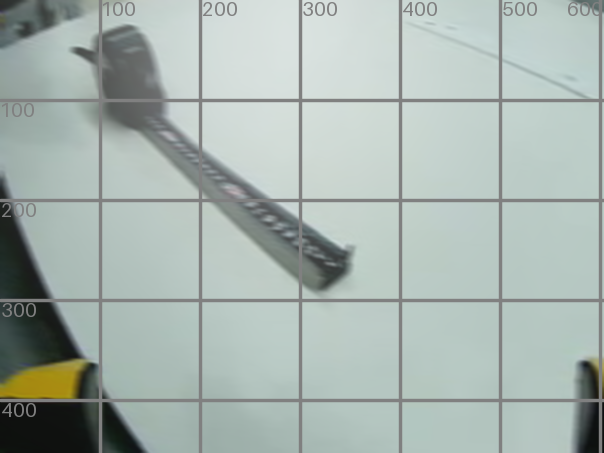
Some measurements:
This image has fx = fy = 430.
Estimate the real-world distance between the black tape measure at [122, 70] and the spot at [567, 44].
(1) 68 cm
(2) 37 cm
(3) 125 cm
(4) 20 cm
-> (1) 68 cm
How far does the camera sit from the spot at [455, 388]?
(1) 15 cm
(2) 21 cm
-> (2) 21 cm
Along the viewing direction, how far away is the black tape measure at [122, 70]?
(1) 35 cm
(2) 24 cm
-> (1) 35 cm
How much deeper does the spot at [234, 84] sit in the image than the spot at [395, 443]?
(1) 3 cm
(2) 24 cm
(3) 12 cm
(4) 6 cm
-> (2) 24 cm
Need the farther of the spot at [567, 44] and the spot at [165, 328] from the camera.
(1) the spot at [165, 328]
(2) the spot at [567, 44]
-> (2) the spot at [567, 44]
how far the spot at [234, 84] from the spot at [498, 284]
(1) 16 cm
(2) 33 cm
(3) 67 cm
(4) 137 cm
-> (2) 33 cm
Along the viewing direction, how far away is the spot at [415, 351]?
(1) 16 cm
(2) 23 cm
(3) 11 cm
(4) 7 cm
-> (2) 23 cm
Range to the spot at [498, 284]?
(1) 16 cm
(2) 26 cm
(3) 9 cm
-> (2) 26 cm
